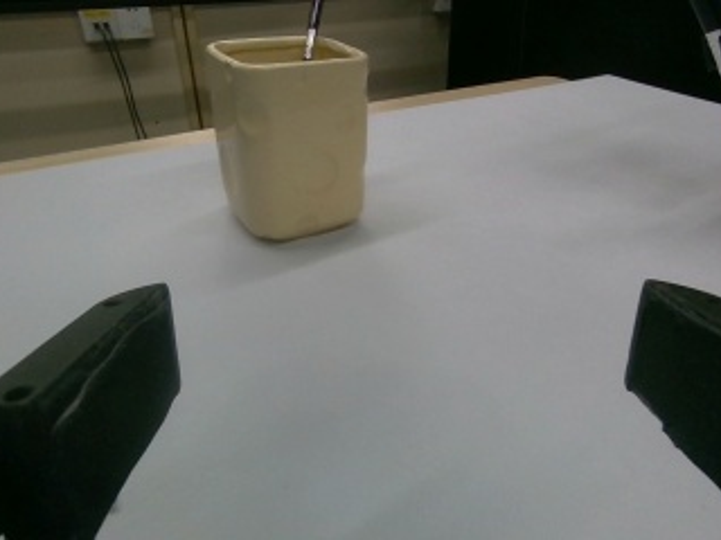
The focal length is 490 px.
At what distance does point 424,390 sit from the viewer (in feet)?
0.71

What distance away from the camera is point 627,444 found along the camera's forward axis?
19.6cm

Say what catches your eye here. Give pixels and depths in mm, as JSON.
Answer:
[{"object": "cup", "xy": [291, 136], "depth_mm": 273}]

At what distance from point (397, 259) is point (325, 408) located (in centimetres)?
12.0

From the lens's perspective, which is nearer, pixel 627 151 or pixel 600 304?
pixel 600 304

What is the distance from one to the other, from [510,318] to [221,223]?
7.79 inches

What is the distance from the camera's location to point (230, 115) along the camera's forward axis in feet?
0.90

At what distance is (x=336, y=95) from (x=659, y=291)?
8.81 inches

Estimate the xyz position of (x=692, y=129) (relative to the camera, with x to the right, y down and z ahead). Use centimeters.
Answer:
(34.9, -14.8, 51.4)

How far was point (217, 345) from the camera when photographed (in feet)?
0.78

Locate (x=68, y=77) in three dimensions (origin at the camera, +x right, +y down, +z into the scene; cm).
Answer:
(-76.0, -50.1, 125.3)

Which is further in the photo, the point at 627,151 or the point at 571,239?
the point at 627,151

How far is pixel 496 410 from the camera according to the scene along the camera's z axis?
209 mm

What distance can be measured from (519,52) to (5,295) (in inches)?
61.84

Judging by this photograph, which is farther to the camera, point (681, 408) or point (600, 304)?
point (600, 304)

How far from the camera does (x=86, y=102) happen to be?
130.3 cm

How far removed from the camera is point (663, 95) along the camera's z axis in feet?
2.02

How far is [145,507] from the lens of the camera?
170 millimetres
